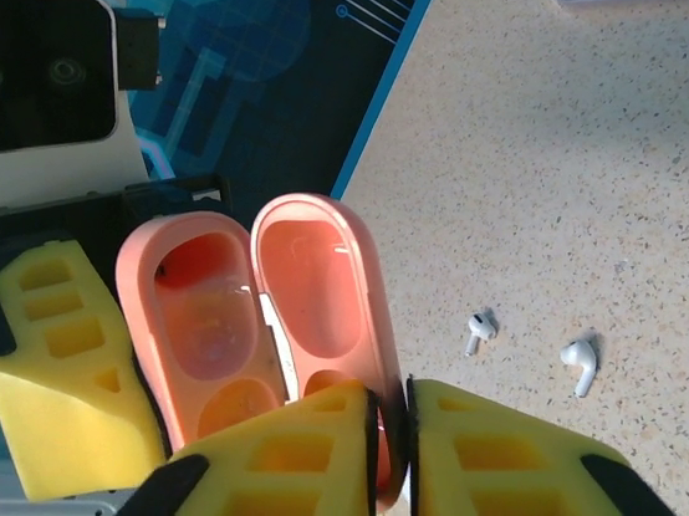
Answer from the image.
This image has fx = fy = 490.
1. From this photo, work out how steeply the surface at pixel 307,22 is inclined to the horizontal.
About 89°
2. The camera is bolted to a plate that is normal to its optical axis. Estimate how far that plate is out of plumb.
About 25°
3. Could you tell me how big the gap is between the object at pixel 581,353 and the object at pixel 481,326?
About 7.1 cm
